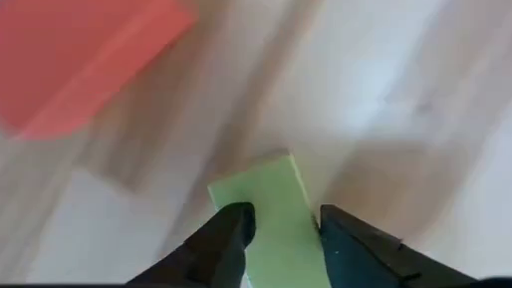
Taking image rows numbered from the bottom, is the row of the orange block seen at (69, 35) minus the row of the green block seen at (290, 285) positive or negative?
Positive
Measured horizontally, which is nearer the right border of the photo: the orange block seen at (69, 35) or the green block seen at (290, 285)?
The green block
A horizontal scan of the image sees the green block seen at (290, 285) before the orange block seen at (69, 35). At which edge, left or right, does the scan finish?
Left
